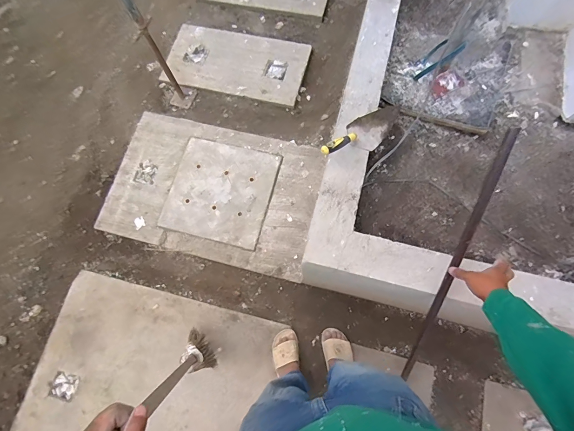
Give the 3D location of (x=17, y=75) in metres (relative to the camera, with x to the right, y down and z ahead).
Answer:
(-1.465, -0.761, 1.785)

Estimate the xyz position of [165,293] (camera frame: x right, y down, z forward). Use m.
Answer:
(-0.547, 0.354, 1.481)

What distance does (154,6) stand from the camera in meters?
1.93

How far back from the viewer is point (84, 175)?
1639 mm

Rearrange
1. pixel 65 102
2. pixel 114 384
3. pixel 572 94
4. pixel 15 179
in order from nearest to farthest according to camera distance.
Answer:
pixel 572 94 → pixel 114 384 → pixel 15 179 → pixel 65 102

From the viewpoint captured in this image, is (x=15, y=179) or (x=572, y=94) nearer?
(x=572, y=94)

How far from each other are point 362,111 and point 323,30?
1.13 m

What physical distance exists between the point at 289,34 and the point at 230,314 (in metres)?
1.57

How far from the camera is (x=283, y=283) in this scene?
1.48m

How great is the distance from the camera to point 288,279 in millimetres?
1475

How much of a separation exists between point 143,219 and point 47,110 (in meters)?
0.85

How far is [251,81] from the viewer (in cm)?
175.3

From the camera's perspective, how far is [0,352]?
4.638 ft

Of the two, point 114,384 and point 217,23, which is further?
point 217,23

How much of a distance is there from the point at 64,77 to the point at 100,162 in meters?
0.55

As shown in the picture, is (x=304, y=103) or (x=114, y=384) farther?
(x=304, y=103)

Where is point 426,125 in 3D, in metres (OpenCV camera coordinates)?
(0.473, -0.303, 1.109)

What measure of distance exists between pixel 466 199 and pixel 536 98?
413mm

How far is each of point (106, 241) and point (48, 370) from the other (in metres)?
0.58

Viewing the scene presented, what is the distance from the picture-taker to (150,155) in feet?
5.42

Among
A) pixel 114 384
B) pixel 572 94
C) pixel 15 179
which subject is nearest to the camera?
pixel 572 94

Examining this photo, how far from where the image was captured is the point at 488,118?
1059 millimetres

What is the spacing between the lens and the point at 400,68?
119.8 cm
